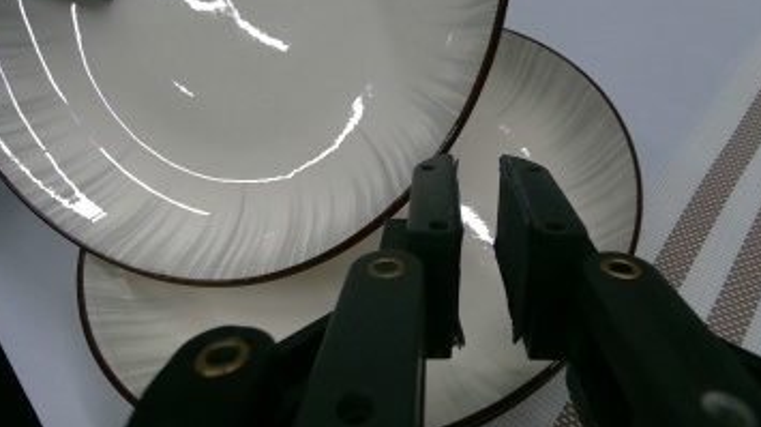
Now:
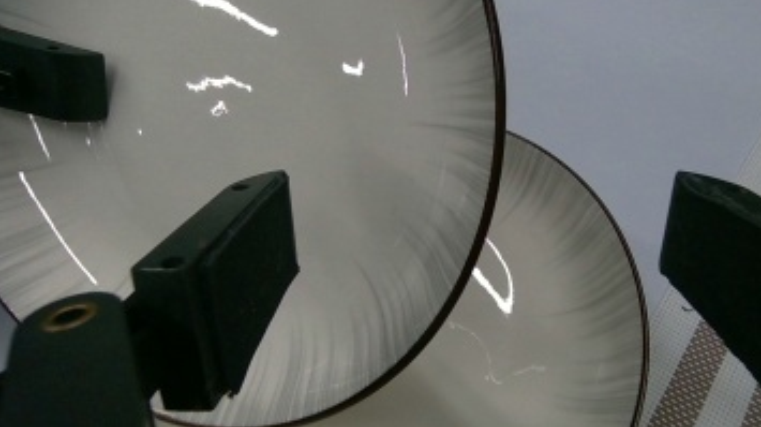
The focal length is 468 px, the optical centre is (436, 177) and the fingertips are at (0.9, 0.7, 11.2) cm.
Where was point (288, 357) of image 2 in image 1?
[288, 218]
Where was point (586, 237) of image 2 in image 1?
[582, 121]
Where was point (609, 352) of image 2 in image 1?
[603, 216]
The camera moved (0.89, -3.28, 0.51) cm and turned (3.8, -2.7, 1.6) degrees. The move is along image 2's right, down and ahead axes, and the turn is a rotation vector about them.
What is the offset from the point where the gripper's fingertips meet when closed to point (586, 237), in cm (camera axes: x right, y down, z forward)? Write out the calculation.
Match in image 1: (582, 121)
Lens distortion: small
Corrected for the turn = (582, 121) rotated by (-3.8, 2.7, -1.6) degrees = (604, 147)
Parallax in y = 147 − 237 = -90 px
Pixels from centre = 147 − 177 = -30 px
Depth = (focal length × move down − pixels from centre × move ahead) / parallax = (468 × (-3.28) − (-30) × 0.51) / (-90) = (-1535.04 − (-15.3)) / (-90) = -1519.74 / (-90) = 16.9 cm
Right of the camera = (x − centre x) × depth / focal length = (586 − 436) × 16.9 / 468 = 5.4 cm
Down from the camera = (y − centre y) × depth / focal length = (237 − 177) × 16.9 / 468 = 2.2 cm
Offset = (right, down, depth) − fingertips = (5.4, 2.2, 16.9) − (0.9, 0.7, 11.2) = (4.5, 1.5, 5.7) cm
Between the fingers? no
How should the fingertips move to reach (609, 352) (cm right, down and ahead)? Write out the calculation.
Match in image 1: (603, 216)
Lens distortion: small
Corrected for the turn = (603, 216) rotated by (-3.8, 2.7, -1.6) degrees = (631, 243)
Parallax in y = 243 − 352 = -109 px
Pixels from centre = 243 − 177 = 66 px
Depth = (focal length × move down − pixels from centre × move ahead) / parallax = (468 × (-3.28) − 66 × 0.51) / (-109) = (-1535.04 − 33.66) / (-109) = -1568.7 / (-109) = 14.4 cm
Right of the camera = (x − centre x) × depth / focal length = (609 − 436) × 14.4 / 468 = 5.3 cm
Down from the camera = (y − centre y) × depth / focal length = (352 − 177) × 14.4 / 468 = 5.4 cm
Offset = (right, down, depth) − fingertips = (5.3, 5.4, 14.4) − (0.9, 0.7, 11.2) = (4.4, 4.7, 3.2) cm
Between the fingers? no
